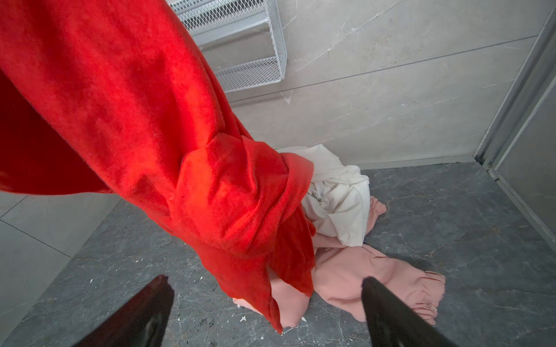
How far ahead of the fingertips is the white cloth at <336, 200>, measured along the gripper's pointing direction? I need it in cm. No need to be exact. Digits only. 26
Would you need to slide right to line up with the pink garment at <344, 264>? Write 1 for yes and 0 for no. 1
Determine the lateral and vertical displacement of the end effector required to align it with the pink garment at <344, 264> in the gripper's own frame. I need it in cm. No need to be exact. 14 to the right; 21 down
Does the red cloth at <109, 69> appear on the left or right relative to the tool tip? left
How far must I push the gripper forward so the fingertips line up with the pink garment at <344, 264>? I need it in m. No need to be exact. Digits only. 0.18
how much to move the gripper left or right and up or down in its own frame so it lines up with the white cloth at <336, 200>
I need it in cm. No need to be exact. 14 to the right; 13 down
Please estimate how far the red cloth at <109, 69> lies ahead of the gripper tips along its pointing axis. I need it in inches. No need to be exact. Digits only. 3
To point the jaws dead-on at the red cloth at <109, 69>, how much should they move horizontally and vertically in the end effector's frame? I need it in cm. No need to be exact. 9 to the left; 9 up
